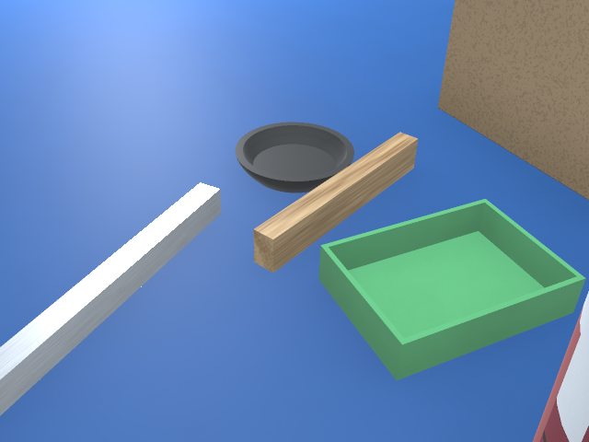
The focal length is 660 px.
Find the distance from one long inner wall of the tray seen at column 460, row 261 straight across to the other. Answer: 52 millimeters
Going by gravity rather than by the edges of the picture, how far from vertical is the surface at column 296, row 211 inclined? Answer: 90°
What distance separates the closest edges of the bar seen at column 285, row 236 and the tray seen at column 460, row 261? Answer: 16 millimeters
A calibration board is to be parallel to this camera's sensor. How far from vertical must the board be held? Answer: 36°
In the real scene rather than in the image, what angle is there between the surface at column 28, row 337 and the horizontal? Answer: 0°
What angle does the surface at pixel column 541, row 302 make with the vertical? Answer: 0°
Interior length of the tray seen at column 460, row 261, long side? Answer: 74 millimeters
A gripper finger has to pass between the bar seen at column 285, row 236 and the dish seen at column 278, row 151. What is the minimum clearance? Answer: 5 millimeters
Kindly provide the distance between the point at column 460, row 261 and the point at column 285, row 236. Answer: 72 millimeters
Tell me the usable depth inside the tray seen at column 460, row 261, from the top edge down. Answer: 15 millimeters
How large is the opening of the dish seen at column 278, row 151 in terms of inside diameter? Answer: 50 millimeters
